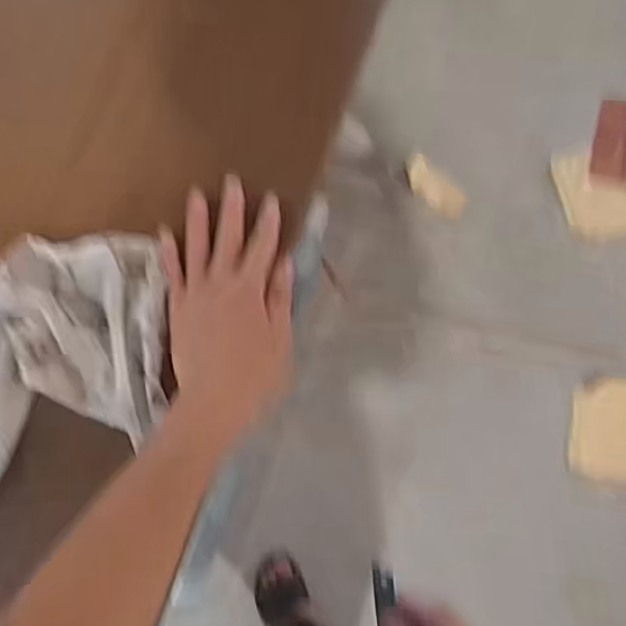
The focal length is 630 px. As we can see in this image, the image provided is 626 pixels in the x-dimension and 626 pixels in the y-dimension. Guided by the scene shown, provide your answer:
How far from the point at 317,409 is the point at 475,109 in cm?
76.7

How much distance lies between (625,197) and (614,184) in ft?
0.338

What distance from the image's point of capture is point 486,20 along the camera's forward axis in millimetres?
1474

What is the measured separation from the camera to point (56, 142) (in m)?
0.581

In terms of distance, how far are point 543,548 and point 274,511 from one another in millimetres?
666

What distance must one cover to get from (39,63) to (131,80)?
0.090 m

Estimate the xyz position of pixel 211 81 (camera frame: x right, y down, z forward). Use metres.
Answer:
(-0.086, -0.198, 0.568)

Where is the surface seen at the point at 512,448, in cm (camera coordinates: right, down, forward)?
(47.6, 32.2, 146.4)

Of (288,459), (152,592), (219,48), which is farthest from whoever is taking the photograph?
(288,459)

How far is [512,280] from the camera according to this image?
4.749 ft

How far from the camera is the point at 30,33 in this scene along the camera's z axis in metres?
0.612

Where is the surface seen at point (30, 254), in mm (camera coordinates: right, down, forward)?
(-225, -45, 525)

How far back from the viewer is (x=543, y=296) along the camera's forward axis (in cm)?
142.1

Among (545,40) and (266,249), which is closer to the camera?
(266,249)

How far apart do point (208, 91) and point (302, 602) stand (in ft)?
3.479

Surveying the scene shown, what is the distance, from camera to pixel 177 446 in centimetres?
45.1

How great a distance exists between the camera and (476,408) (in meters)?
1.490

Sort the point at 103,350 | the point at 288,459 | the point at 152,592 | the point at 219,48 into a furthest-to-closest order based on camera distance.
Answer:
the point at 288,459
the point at 219,48
the point at 103,350
the point at 152,592

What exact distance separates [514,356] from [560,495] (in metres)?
0.341

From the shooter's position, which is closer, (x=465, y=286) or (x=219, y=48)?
(x=219, y=48)

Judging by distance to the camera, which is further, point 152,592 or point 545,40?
point 545,40

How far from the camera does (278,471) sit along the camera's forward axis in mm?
1349

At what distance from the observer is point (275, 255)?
1.709 feet
